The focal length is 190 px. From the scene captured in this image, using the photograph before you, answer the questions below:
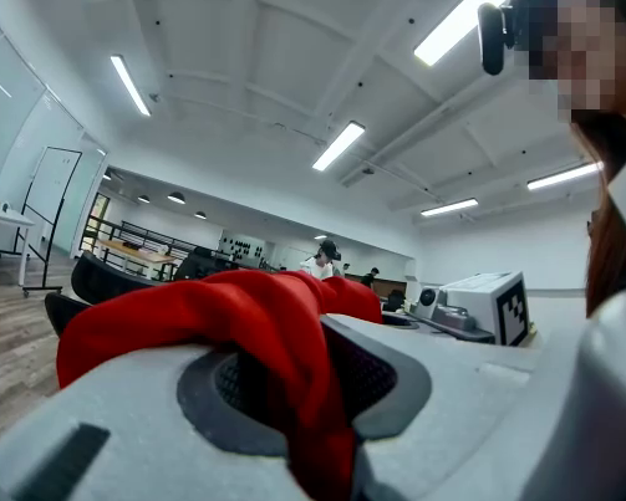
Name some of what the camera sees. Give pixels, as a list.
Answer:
- red cloth (237,308)

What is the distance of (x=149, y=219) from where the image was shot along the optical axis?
518.4cm

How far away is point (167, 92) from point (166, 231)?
15.085ft

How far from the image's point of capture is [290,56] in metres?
1.760

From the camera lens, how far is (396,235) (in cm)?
515.8

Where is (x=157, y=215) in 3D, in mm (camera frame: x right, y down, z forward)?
(-5442, -1077, 5275)

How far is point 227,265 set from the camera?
7.601ft

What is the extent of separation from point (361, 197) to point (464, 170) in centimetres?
251.8

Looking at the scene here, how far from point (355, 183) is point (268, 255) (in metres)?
3.227

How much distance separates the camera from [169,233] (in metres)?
5.398

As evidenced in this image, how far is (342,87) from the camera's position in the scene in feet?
6.698

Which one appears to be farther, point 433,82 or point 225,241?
point 225,241

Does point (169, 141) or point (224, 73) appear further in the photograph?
point (169, 141)

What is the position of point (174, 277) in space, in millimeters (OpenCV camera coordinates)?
(-2153, 490, 2539)

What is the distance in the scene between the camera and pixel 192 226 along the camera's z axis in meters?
5.541

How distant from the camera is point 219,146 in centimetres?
347.1

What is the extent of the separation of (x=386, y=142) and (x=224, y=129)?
350.4 cm
